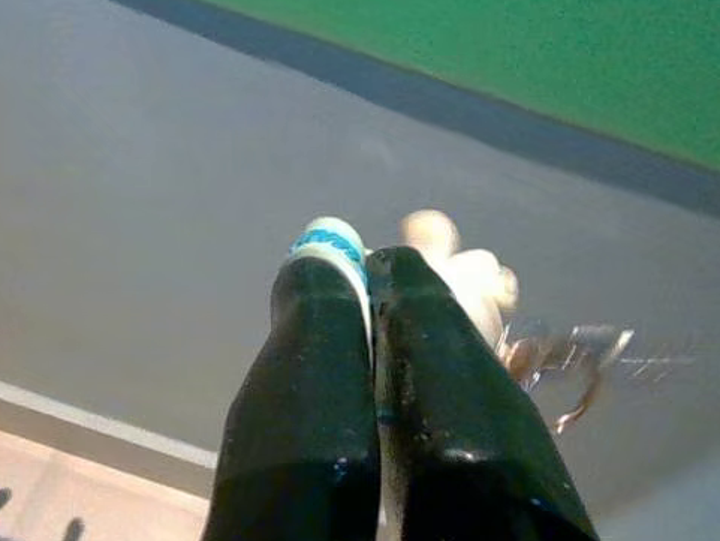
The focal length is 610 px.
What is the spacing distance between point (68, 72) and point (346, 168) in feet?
0.625

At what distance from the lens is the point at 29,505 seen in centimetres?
73.3

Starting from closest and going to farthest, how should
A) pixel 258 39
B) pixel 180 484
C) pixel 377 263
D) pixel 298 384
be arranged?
pixel 298 384 → pixel 377 263 → pixel 258 39 → pixel 180 484

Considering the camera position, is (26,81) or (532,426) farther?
(26,81)

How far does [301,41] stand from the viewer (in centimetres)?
32.4

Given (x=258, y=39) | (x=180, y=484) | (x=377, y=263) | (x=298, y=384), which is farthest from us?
(x=180, y=484)

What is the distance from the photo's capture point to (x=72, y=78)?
37.3 cm

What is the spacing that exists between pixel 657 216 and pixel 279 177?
0.745 ft

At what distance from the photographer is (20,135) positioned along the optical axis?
420mm

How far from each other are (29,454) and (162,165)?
0.556 meters

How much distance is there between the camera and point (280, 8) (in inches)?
12.21

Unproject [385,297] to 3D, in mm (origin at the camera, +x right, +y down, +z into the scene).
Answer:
(3, 4, 83)

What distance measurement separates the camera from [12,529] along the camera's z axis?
0.716 metres

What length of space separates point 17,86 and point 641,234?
0.410 meters

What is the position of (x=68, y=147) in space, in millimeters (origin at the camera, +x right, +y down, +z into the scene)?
(-211, -88, 418)

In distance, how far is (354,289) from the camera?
82mm

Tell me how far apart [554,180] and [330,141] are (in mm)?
132

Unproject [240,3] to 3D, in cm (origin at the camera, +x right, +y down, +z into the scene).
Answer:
(-6.4, -14.2, 31.3)

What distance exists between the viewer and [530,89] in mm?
317

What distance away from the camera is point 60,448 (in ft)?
2.539

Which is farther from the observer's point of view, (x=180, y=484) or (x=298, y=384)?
(x=180, y=484)
